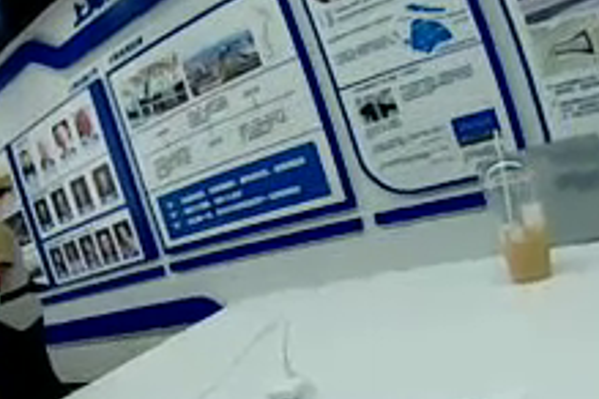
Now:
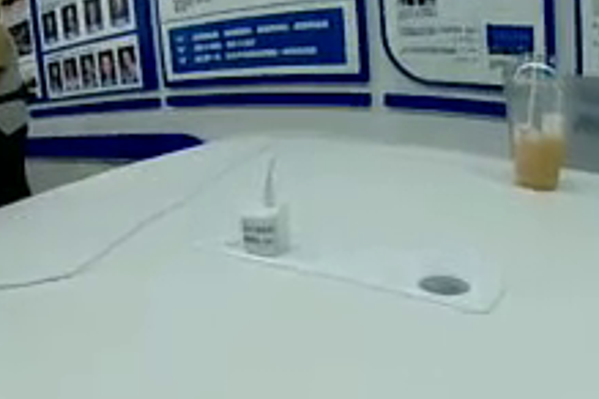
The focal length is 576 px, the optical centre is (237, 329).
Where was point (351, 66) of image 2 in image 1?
[336, 195]
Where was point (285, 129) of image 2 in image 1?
[289, 271]
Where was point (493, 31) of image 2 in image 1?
[458, 124]
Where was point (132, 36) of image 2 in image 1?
[124, 211]
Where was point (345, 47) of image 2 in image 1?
[326, 178]
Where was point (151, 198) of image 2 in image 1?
[181, 381]
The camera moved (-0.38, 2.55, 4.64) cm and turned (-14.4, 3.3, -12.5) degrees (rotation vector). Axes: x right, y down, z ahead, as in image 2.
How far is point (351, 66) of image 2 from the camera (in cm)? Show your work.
Same point in image 1: (336, 195)
Lens distortion: too large to triangulate
Depth ≈ 214.9 cm
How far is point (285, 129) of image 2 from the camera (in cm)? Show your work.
Same point in image 1: (289, 271)
Lens distortion: too large to triangulate
Depth ≈ 250.9 cm
